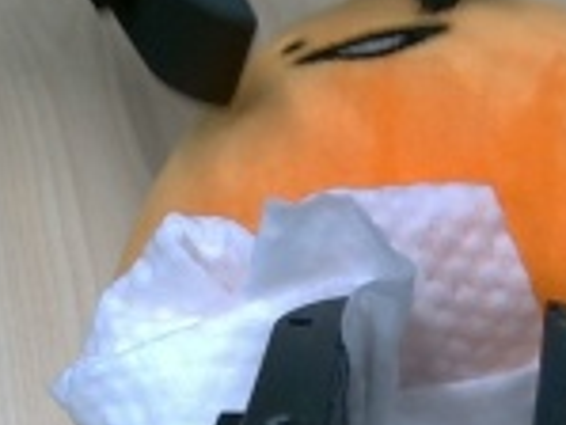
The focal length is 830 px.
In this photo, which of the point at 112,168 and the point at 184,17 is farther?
the point at 112,168

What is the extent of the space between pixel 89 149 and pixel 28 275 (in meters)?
0.051

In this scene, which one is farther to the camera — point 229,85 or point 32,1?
point 32,1

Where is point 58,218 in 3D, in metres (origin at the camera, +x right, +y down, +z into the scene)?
(-0.064, 0.002, 0.248)

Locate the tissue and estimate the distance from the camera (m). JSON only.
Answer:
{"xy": [427, 324], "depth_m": 0.104}

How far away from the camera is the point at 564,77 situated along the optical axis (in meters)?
0.122

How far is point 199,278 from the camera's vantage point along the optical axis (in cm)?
11.4

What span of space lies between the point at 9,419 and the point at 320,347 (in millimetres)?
139

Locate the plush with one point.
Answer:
(548, 119)

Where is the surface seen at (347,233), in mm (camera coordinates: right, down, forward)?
(8, 3, 101)

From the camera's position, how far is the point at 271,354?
86mm

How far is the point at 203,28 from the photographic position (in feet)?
0.380

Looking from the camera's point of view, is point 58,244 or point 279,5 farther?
point 279,5

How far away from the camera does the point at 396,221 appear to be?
0.341ft

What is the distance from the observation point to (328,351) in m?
0.086

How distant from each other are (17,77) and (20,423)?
13.8 cm

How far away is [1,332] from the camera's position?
221 mm

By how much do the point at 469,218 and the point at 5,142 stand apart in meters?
0.205

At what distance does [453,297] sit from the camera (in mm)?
102
